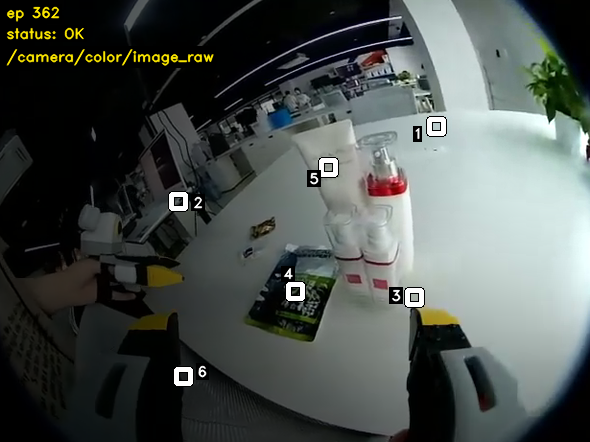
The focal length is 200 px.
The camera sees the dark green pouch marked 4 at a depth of 264 millimetres.
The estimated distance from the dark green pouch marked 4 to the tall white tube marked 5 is 170 millimetres.
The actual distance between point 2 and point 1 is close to 963 millimetres.
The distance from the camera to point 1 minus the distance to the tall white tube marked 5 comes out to 385 millimetres.
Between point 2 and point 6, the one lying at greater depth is point 2.
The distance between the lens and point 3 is 185 millimetres.
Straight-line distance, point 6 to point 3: 333 millimetres.
